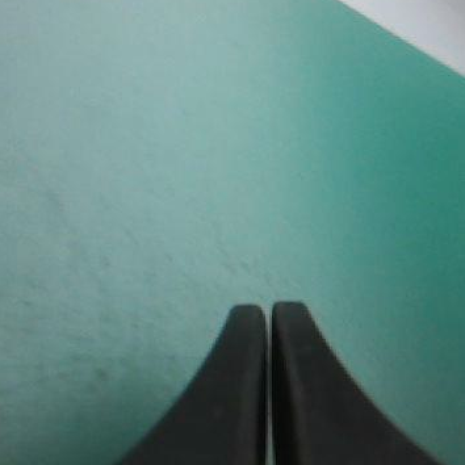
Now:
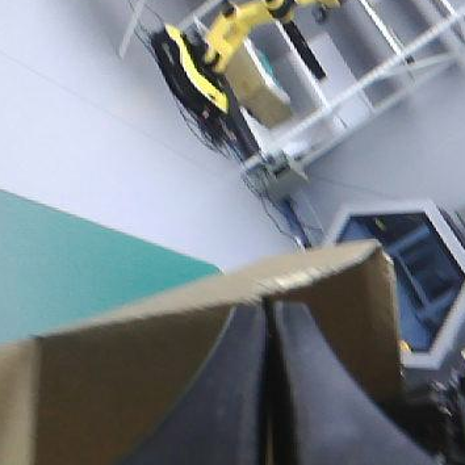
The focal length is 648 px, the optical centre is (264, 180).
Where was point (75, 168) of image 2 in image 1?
hidden
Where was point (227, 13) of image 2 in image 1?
out of view
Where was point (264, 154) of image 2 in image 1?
out of view
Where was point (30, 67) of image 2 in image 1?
out of view
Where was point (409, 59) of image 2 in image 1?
out of view
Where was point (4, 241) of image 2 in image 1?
[367, 74]
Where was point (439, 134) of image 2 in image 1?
out of view
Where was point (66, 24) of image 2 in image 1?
out of view
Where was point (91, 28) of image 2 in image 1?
out of view
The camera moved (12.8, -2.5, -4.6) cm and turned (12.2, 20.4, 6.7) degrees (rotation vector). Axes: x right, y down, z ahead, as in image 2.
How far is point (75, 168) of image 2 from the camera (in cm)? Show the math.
In image 1: hidden, so can't triangulate
Estimated depth ~ 260.5 cm
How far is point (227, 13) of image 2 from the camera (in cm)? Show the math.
In image 1: out of view, so can't triangulate
Estimated depth ~ 456.2 cm
